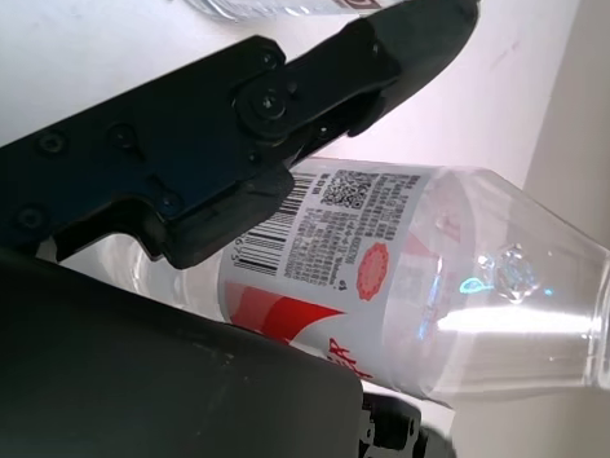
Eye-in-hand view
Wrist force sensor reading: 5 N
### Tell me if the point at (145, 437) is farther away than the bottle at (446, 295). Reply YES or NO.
NO

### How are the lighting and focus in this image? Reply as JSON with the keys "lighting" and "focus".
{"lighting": "bright", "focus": "slightly soft"}

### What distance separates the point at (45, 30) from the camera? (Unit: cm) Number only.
15.4

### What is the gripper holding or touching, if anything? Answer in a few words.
A clear plastic bottle

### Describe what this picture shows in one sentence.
A black robotic gripper is positioned around a clear plastic bottle with a printed label, against a pale surface.

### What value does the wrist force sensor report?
The wrist force sensor reports 5 N.

